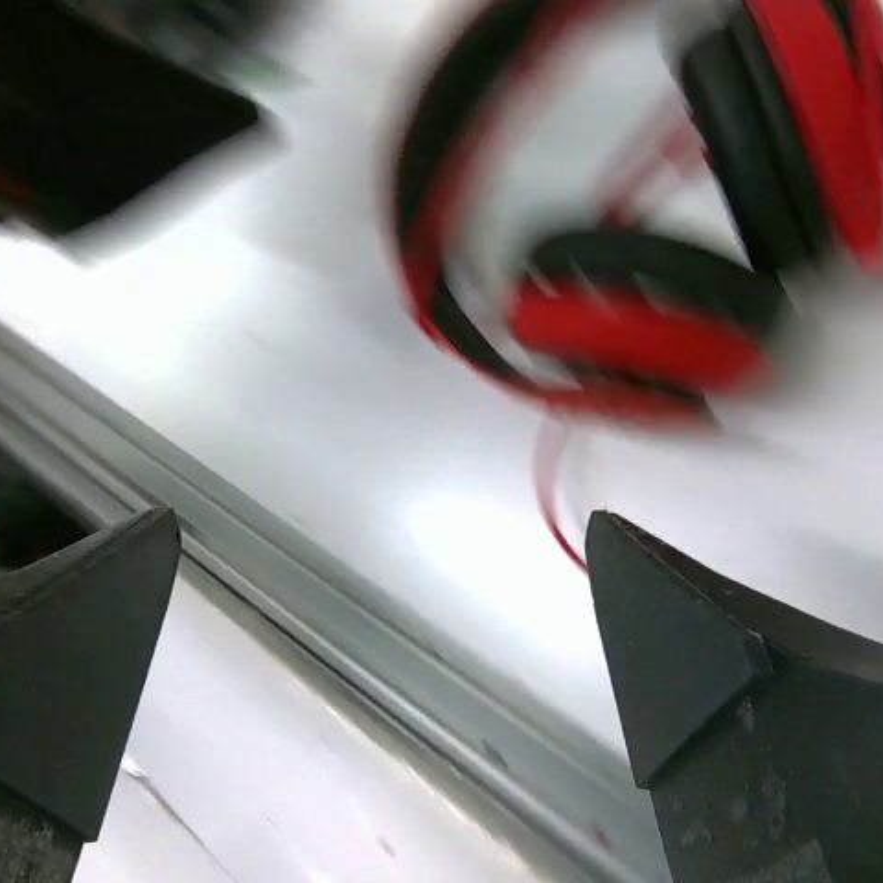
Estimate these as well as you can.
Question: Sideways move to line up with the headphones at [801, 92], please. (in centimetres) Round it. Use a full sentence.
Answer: Centering the tool tip on the headphones at [801, 92] calls for a sideways translation of 11 centimeters right.

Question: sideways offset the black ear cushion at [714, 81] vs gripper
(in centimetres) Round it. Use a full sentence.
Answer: Measured sideways from the fingers, the position of the black ear cushion at [714, 81] is 9 centimeters right.

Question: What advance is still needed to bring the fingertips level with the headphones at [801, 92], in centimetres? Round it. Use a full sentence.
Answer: The gripper's remaining advance to be level with the headphones at [801, 92] is 12 centimeters.

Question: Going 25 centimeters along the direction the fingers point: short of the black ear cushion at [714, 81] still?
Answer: no

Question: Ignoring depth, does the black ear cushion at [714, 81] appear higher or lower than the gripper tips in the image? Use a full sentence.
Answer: In the image, the black ear cushion at [714, 81] appears higher than the gripper tips.

